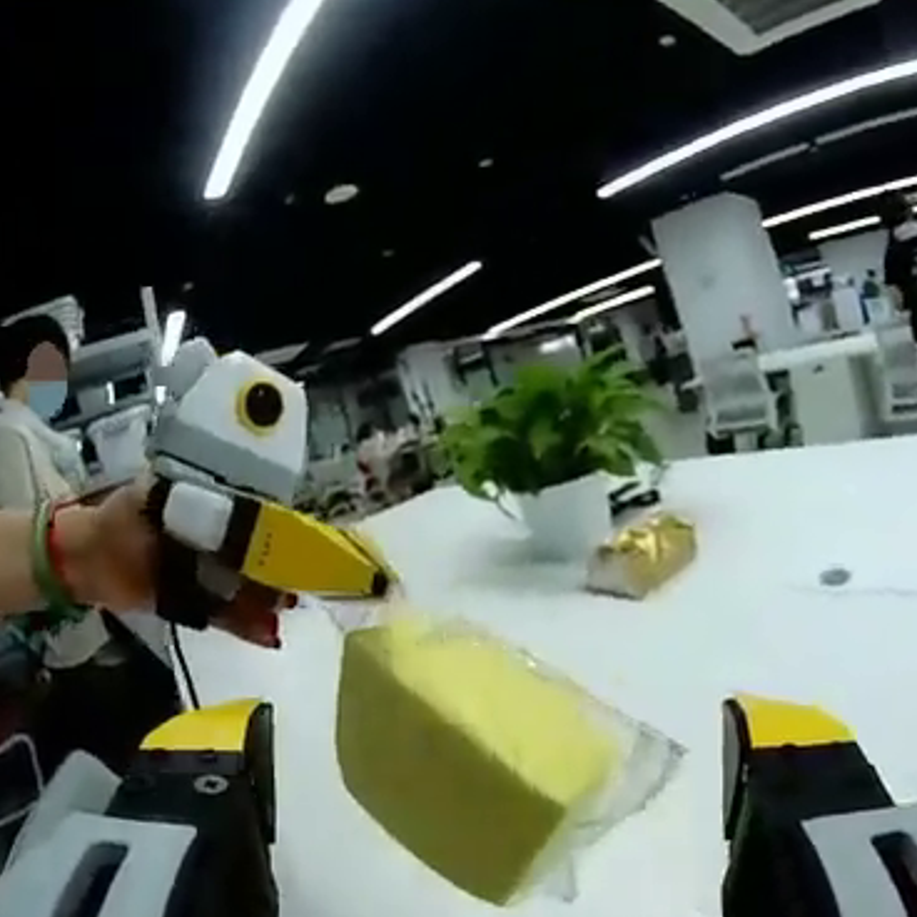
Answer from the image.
Is `depth(the plant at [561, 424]) - depth(the yellow silicone block at [469, 753])` negative or positive?
1: positive
2: negative
1
Turn the image a quarter turn anticlockwise: which of the yellow silicone block at [469, 753] or the plant is then nearer the right-hand edge?
1: the yellow silicone block
2: the plant
1
Standing equally far from each, which of the yellow silicone block at [469, 753] or the plant would call for the longer focal length to fill the shot?
1: the plant
2: the yellow silicone block
2
Someone mistakenly called the smaller of these two the bigger one. Which did they call bigger, the plant or the yellow silicone block at [469, 753]?
1: the plant
2: the yellow silicone block
2
In a y-up frame laid over the photo, is the y component of the offset vector from the yellow silicone block at [469, 753] toward the plant positive or negative?
1: positive
2: negative
1
